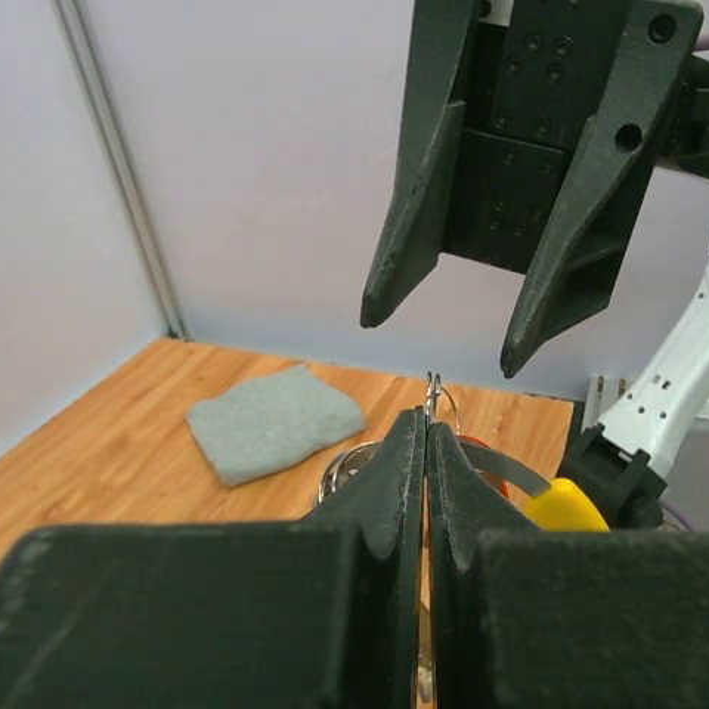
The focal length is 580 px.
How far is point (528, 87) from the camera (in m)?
0.197
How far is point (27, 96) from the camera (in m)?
0.737
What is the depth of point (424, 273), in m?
0.208
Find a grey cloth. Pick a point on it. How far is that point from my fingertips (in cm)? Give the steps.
Where the fingertips would meet: pixel (425, 431), depth ≈ 14.9 cm
Grey cloth: pixel (269, 421), depth ≈ 75.6 cm
Forward = object depth - fingertip depth = 75.6 - 14.9 = 60.7 cm
Right of the fingertips ≈ -20.8 cm
Down from the fingertips ≈ 6.3 cm
Total distance = √(forward² + right² + down²) = √(60.7² + (-20.8)² + 6.3²) = 64.5 cm
